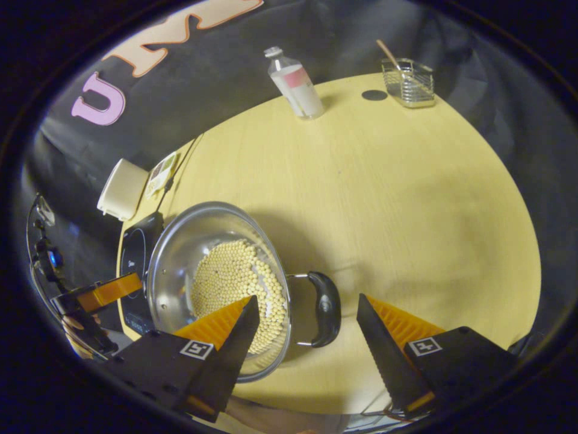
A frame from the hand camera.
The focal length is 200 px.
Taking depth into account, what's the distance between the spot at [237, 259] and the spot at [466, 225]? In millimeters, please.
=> 323 mm
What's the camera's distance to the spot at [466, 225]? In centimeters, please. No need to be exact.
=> 16 cm
